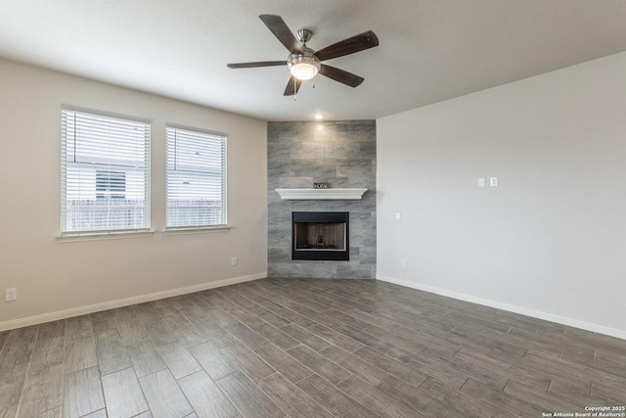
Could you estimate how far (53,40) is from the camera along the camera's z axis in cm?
234

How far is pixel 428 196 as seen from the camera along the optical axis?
3.92 meters

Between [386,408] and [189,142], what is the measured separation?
3.85 m

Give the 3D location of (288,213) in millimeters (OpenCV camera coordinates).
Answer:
(-430, 84, 4645)

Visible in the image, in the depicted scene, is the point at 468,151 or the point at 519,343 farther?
the point at 468,151

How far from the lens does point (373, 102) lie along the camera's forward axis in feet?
12.3

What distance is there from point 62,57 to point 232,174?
2.22 m

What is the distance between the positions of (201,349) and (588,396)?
2748 millimetres

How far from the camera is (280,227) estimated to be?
4637 millimetres

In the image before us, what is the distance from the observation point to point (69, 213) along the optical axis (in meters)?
2.99

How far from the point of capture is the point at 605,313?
8.48ft

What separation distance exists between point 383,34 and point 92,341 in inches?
145

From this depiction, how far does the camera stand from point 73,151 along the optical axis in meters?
3.01

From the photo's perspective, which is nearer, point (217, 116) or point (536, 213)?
point (536, 213)

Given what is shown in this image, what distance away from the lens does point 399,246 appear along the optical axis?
4.24 metres

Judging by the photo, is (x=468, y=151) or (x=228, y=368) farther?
(x=468, y=151)

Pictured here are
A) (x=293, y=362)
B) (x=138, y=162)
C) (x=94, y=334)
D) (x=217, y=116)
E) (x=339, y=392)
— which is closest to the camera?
(x=339, y=392)

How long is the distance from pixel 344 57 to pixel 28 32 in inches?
105

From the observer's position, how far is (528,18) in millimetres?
2051

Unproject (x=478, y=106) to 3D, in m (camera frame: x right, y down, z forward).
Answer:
(2.09, -1.30, 3.40)

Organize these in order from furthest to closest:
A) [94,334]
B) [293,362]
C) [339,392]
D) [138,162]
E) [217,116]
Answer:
[217,116]
[138,162]
[94,334]
[293,362]
[339,392]

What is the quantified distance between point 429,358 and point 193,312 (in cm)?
247

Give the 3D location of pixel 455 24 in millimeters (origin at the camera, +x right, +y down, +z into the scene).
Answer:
(1124, -1452, 2127)
